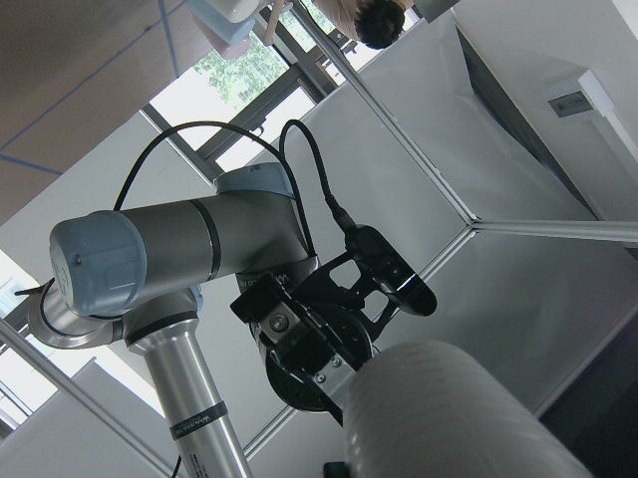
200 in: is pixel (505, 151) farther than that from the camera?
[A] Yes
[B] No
B
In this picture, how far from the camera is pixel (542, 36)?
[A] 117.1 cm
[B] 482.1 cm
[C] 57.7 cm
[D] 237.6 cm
D
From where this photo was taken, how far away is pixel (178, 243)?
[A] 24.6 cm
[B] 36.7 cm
B
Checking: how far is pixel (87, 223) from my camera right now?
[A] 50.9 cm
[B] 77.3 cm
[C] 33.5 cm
C
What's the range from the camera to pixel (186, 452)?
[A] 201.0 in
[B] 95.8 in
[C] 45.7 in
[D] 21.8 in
D
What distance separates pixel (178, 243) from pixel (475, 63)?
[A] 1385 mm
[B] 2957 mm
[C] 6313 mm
B
